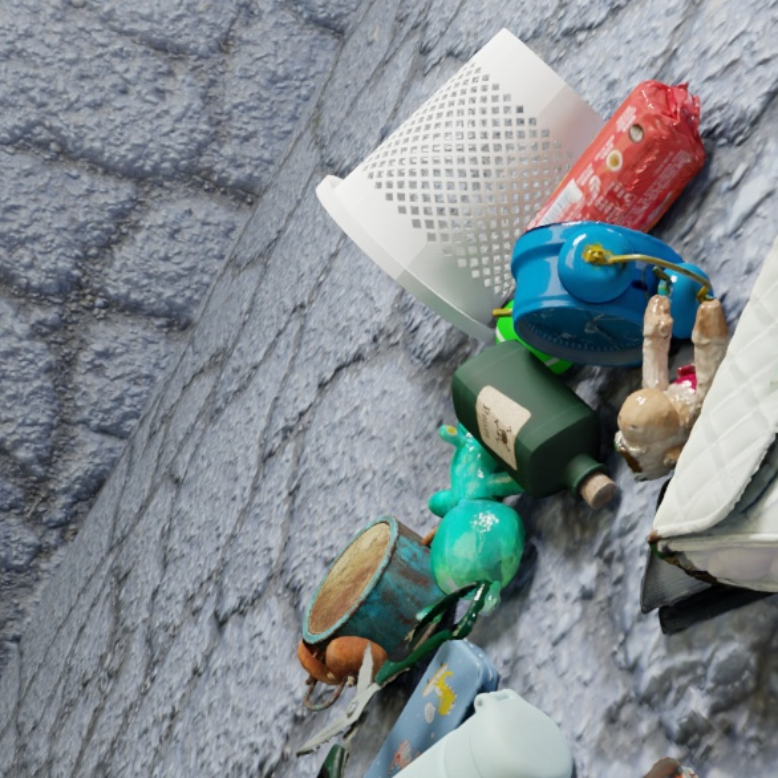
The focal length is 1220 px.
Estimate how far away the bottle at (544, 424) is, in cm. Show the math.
Edges: (471, 357), (608, 503)
Real span ≈ 13.2 cm
Span in the image = √((608 − 471)² + (503 − 357)²) = 200 px
Distance = focal length × real span ÷ span in the image = 1220 × 13.2 ÷ 200 = 80.5 cm
